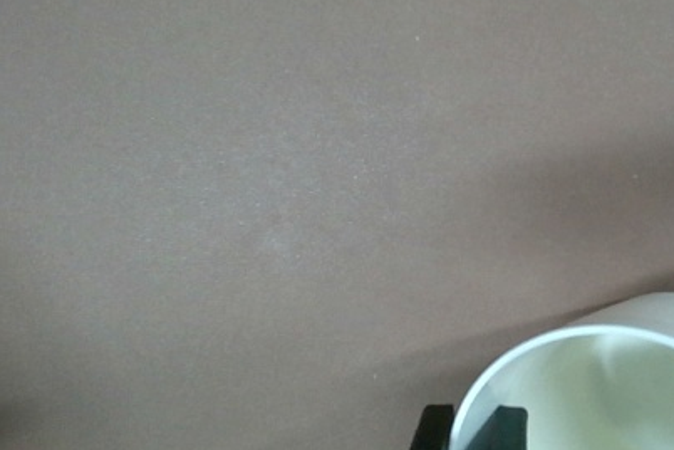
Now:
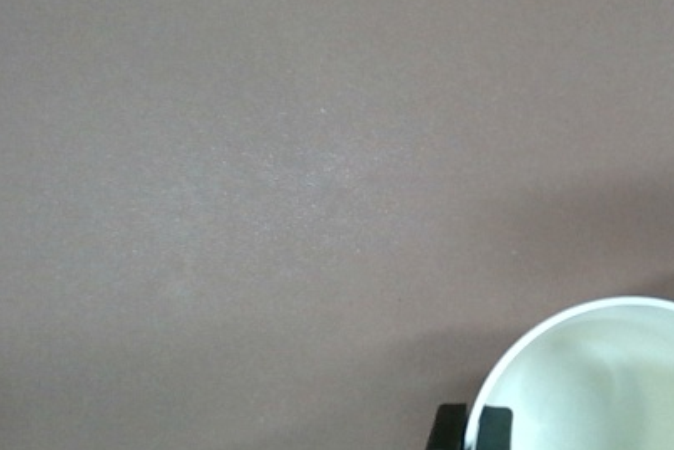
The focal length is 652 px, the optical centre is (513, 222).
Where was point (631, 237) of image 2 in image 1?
out of view
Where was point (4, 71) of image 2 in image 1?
[74, 21]
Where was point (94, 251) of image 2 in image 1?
[184, 207]
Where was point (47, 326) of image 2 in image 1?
[142, 291]
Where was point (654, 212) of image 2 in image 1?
out of view
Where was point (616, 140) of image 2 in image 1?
out of view
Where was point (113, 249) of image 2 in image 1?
[203, 203]
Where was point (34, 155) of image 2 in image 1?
[112, 109]
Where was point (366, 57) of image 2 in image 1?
out of view
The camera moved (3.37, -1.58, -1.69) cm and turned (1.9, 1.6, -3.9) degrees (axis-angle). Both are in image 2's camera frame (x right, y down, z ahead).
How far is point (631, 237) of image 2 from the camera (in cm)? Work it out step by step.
Same point in image 1: out of view, so can't triangulate
Depth ≈ 22.5 cm
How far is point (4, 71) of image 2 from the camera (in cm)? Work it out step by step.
Same point in image 1: (74, 21)
Lens distortion: small
Corrected for the turn = (74, 21) rotated by (-1.9, -1.6, 3.9) degrees = (66, 11)
Shift in x = 66 - 4 = 62 px
Pixels from centre = 66 - 513 = -447 px
Depth = (focal length · move right - pixels from centre · move ahead) / shift = (652 · 3.37 - (-447) · (-1.69)) / 62 = (2197.24 - 755.43) / 62 = 1441.81 / 62 = 23.3 cm
